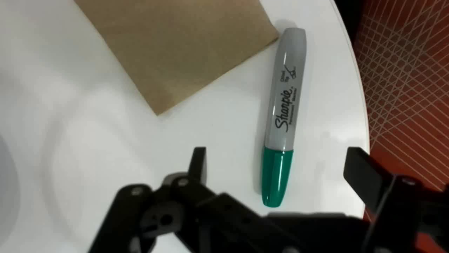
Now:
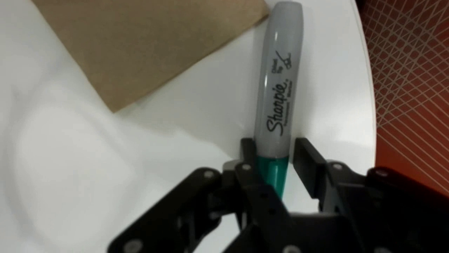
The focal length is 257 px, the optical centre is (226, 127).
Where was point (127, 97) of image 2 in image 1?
[167, 103]
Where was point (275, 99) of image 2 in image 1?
[282, 102]
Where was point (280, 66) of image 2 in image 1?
[287, 76]
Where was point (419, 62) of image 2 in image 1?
[412, 75]
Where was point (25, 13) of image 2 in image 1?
[93, 40]
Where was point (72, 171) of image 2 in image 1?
[118, 165]
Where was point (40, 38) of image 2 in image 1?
[103, 58]
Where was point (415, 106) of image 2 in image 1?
[412, 115]
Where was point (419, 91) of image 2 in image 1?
[414, 102]
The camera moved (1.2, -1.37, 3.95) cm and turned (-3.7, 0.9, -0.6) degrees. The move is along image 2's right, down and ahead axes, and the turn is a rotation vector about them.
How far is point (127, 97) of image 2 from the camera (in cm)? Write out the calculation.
Same point in image 1: (167, 103)
Lens distortion: small
Corrected for the turn = (167, 103) rotated by (3.7, -0.9, 0.6) degrees = (163, 85)
Parallax in x = 163 - 127 = 36 px
Pixels from centre = 163 - 226 = -63 px
Depth = (focal length * move right - pixels from centre * move ahead) / parallax = (257 * 1.2 - (-63) * 3.95) / 36 = (308.4 - (-248.85)) / 36 = 557.25 / 36 = 15.5 cm
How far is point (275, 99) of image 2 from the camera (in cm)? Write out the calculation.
Same point in image 1: (282, 102)
Lens distortion: small
Corrected for the turn = (282, 102) rotated by (3.7, -0.9, 0.6) degrees = (279, 86)
Parallax in y = 86 - 99 = -13 px
Pixels from centre = 86 - 127 = -41 px
Depth = (focal length * move down - pixels from centre * move ahead) / parallax = (257 * (-1.37) - (-41) * 3.95) / (-13) = (-352.09 - (-161.95)) / (-13) = -190.14 / (-13) = 14.6 cm
